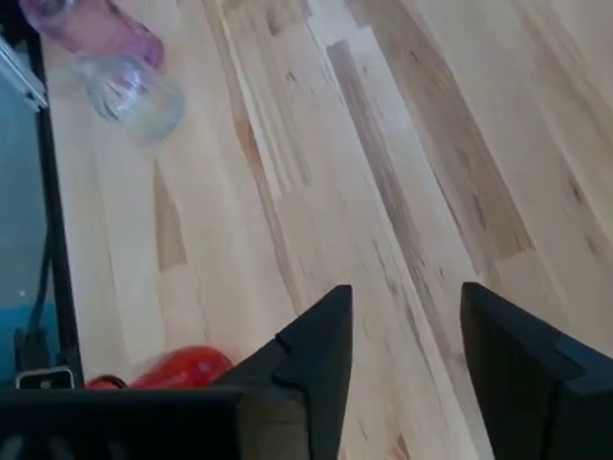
how far the pink vase from gripper fingers
In mm, please.
Answer: 409 millimeters
